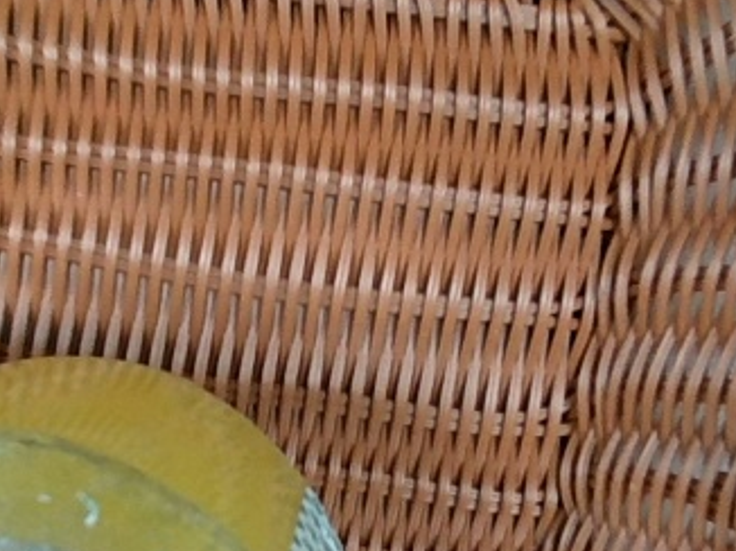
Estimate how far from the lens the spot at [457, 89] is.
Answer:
Close to 20.2 cm.
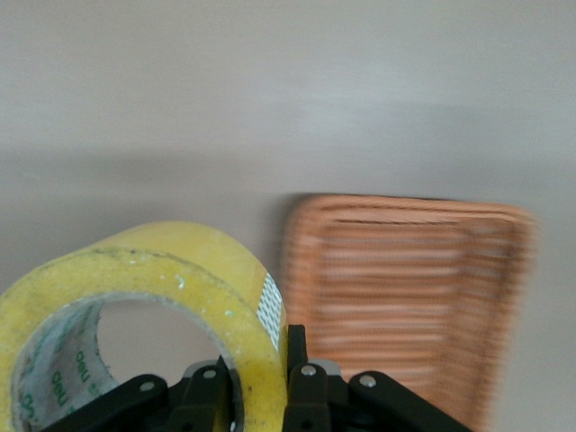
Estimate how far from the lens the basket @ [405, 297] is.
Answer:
Close to 40.3 cm.
